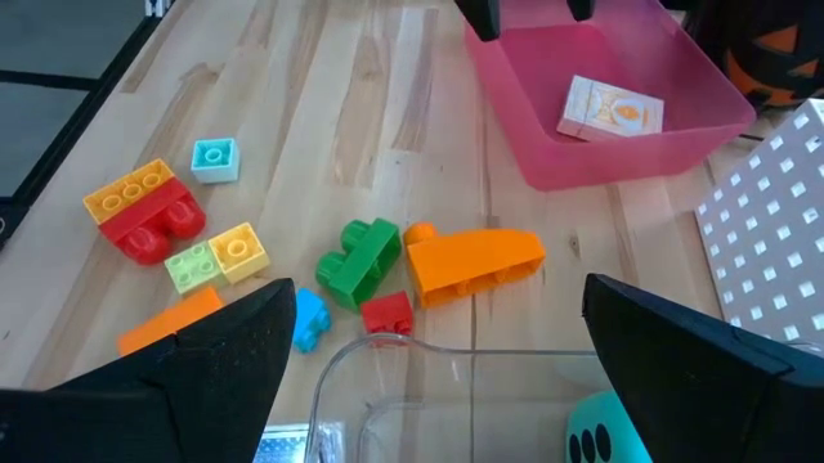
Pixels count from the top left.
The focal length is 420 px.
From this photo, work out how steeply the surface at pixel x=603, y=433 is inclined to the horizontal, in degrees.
82 deg
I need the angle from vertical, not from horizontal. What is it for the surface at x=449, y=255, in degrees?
89 deg
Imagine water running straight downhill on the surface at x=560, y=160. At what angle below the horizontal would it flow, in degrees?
85 deg
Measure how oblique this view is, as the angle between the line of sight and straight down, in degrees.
32 deg
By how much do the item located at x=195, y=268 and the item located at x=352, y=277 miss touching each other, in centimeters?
6.6 centimetres
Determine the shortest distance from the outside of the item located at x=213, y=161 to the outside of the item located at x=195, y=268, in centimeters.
6.8 centimetres
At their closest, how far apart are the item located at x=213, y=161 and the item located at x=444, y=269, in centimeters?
15.6 centimetres
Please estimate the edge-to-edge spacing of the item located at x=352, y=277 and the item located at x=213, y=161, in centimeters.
11.5 centimetres
